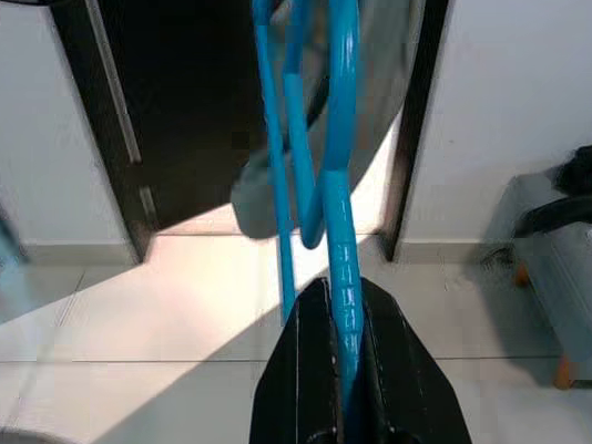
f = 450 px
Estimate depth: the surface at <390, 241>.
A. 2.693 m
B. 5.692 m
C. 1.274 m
C
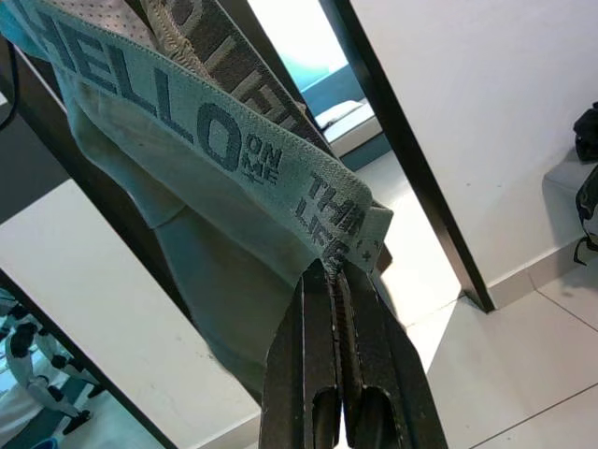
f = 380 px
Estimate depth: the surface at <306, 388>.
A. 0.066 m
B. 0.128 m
A
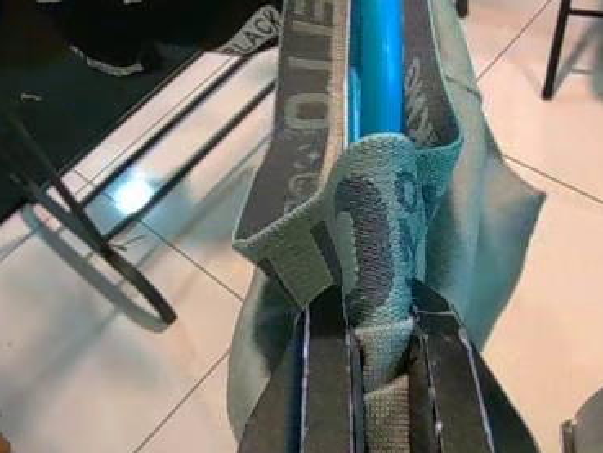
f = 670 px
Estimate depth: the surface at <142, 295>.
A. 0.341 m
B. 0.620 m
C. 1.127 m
C
